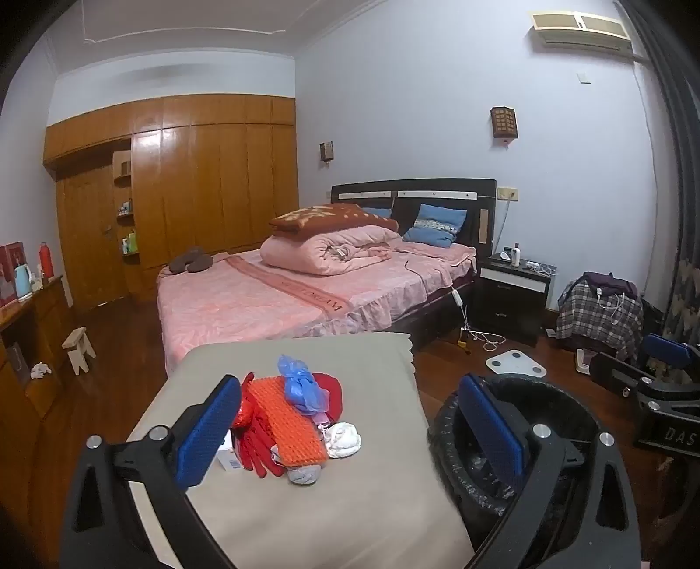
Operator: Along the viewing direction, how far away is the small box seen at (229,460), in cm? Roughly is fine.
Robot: 31
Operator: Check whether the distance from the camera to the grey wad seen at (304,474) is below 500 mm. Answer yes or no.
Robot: yes
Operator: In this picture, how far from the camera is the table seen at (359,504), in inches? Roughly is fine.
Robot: 11
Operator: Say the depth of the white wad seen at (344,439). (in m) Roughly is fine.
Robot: 0.35
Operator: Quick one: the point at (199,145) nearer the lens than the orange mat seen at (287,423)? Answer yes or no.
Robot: no
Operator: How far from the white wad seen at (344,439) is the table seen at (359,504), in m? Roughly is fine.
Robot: 0.10
